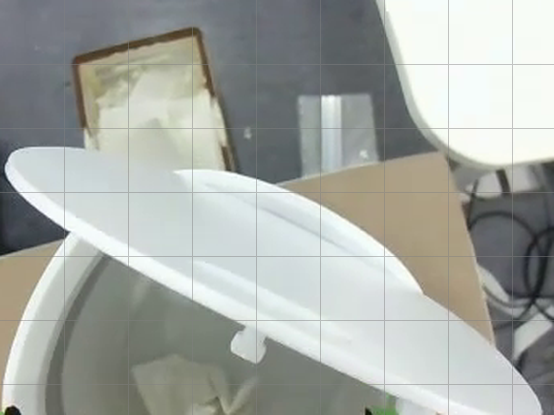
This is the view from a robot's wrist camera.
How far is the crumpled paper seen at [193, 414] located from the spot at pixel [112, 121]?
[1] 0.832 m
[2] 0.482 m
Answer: 1
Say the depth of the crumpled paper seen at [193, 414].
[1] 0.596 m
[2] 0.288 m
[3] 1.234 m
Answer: 2
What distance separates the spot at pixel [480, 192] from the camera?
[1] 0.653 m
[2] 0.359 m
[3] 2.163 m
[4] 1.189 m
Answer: 4
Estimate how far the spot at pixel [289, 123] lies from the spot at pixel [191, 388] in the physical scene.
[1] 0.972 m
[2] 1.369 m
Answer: 1
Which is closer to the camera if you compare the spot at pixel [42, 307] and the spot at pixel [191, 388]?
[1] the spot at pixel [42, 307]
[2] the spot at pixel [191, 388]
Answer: 1
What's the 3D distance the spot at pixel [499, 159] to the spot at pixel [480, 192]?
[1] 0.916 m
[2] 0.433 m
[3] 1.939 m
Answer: 1
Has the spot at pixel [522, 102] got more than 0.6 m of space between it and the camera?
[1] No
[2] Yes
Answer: 1
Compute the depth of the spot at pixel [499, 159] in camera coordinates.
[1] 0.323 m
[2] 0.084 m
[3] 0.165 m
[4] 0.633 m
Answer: 1
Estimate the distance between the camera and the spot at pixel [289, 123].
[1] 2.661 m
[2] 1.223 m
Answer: 2
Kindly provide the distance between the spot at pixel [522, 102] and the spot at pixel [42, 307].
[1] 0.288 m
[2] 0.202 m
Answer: 1
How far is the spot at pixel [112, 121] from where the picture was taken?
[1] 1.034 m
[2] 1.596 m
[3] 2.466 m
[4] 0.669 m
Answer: 1
